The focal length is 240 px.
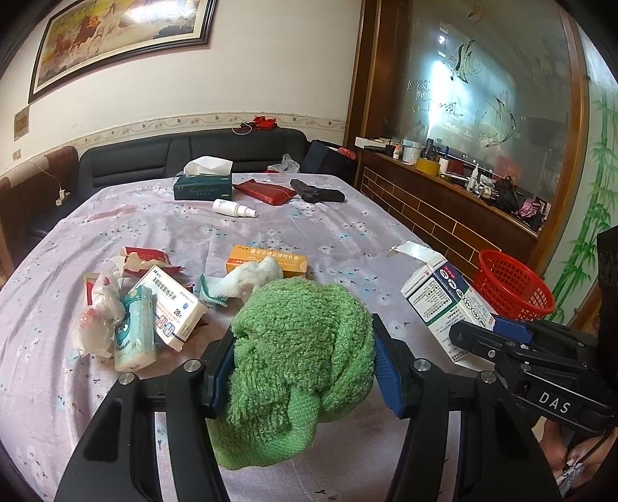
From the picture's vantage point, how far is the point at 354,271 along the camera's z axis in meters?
0.354

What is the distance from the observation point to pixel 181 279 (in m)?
0.287

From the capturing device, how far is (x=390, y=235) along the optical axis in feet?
1.551

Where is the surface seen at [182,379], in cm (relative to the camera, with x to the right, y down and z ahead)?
(-4.2, 4.1, 6.4)

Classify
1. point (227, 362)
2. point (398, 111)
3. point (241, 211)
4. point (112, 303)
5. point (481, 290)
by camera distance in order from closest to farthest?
1. point (227, 362)
2. point (112, 303)
3. point (481, 290)
4. point (241, 211)
5. point (398, 111)

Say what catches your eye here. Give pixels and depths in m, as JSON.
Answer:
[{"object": "white pill box", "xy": [173, 308], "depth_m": 0.188}, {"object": "orange box", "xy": [290, 263], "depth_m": 0.308}, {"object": "table", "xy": [316, 232], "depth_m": 0.445}, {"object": "fuzzy green sock", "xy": [301, 340], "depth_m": 0.085}, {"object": "dark green tissue box", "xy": [203, 185], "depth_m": 0.495}, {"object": "grubby whitish sock", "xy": [247, 280], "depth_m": 0.241}]

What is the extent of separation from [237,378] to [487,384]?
90mm

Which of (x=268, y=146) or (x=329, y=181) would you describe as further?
(x=268, y=146)

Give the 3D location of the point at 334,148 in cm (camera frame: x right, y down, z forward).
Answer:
(19.5, -79.1, 158.4)

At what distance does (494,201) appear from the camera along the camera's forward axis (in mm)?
580

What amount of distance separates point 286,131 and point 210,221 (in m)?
1.397

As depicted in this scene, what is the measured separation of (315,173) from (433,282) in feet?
4.491

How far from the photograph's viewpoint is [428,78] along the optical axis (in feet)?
2.840

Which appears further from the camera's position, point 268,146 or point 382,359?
point 268,146

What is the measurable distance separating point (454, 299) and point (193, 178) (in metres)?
0.566

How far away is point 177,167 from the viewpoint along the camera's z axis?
51.37 inches

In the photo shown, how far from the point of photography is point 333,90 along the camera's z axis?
156.2 centimetres

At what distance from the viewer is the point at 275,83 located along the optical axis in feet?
4.679
